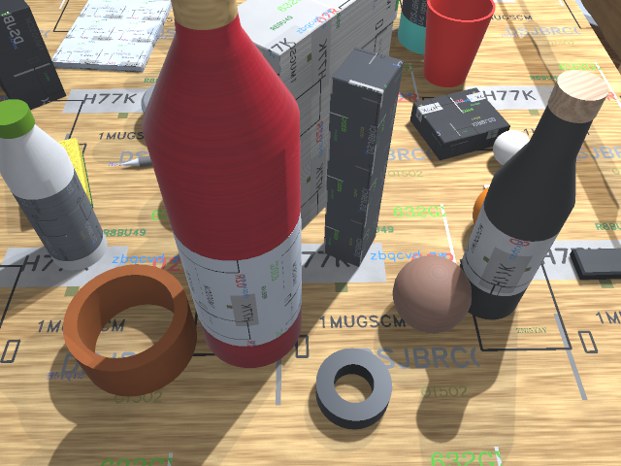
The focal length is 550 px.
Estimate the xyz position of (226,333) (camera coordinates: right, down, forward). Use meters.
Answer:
(-0.064, 0.077, 0.422)

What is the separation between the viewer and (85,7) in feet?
2.629

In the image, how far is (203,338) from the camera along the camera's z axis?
18.99 inches

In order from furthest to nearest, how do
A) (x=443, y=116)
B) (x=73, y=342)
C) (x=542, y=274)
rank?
(x=443, y=116), (x=542, y=274), (x=73, y=342)

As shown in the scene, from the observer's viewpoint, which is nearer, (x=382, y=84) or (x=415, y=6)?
(x=382, y=84)

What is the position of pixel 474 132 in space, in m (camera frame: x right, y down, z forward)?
(0.182, -0.111, 0.610)

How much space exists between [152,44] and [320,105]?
1.294ft

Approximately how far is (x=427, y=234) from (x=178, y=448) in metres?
0.304

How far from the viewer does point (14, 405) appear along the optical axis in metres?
0.444

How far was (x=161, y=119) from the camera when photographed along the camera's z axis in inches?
11.15

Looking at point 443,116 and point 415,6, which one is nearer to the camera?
point 443,116

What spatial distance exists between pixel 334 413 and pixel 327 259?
0.522 ft

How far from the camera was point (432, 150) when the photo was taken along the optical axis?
2.073 feet

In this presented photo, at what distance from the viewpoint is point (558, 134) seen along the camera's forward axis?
1.141ft

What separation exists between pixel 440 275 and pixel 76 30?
2.030 ft

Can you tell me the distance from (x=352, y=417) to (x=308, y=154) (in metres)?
0.222

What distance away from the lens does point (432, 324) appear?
1.473 feet

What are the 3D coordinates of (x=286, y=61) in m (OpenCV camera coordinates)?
(-0.017, -0.121, 0.389)

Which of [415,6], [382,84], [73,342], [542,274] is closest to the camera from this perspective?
[382,84]

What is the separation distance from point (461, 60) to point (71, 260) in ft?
1.616

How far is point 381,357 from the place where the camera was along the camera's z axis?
47.2cm

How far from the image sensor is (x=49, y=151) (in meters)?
0.436

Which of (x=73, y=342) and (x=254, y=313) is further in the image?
(x=73, y=342)
